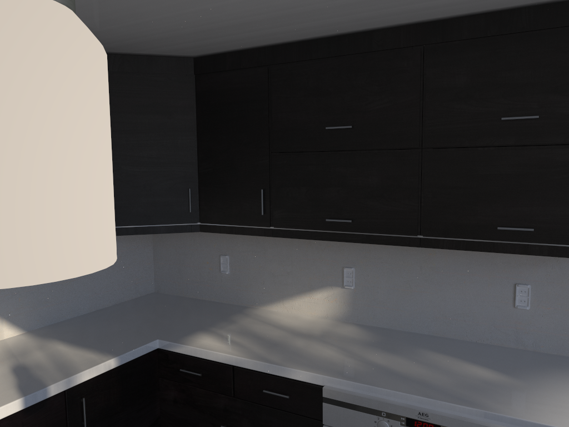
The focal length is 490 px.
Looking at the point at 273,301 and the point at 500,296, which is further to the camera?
the point at 273,301

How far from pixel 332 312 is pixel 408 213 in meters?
0.83

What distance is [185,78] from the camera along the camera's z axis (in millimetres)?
2531

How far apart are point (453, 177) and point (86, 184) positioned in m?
1.90

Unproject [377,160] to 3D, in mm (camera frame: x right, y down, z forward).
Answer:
(396, -257, 2108)

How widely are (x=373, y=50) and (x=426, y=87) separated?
0.28m

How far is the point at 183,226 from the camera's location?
8.56ft

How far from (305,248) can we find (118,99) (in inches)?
48.5

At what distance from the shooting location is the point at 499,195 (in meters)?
1.88

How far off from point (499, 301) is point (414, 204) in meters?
0.64

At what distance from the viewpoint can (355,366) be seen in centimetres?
204

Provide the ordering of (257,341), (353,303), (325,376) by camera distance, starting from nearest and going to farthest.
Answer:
(325,376) → (257,341) → (353,303)

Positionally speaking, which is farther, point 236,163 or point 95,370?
point 236,163

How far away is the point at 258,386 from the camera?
2123 millimetres

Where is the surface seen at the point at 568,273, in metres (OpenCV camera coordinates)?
(1.20, 0.22, 2.09)

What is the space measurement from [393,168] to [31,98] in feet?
6.43

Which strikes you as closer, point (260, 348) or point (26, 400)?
point (26, 400)

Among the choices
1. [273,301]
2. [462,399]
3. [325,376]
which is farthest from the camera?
[273,301]

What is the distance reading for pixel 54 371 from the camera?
6.66 feet

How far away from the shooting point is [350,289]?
259 centimetres

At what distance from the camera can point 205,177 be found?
2572mm

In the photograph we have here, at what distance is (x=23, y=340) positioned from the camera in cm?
240

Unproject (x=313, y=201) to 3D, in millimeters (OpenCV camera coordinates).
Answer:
(135, -90, 2277)
